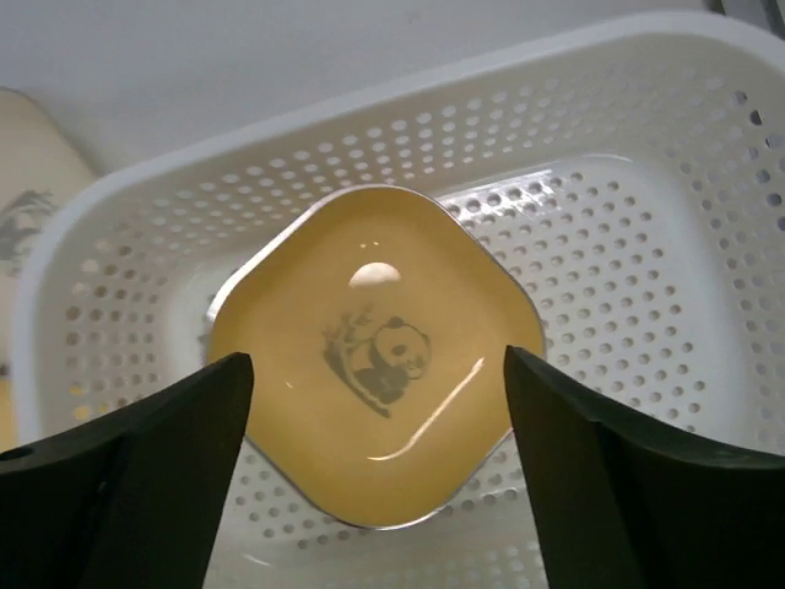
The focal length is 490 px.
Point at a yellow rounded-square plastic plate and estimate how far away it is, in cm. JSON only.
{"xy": [374, 318], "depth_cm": 26.9}
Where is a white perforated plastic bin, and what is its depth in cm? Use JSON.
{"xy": [608, 156], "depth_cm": 26.8}
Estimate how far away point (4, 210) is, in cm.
30.6
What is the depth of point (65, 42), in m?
0.31
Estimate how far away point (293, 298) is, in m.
0.26
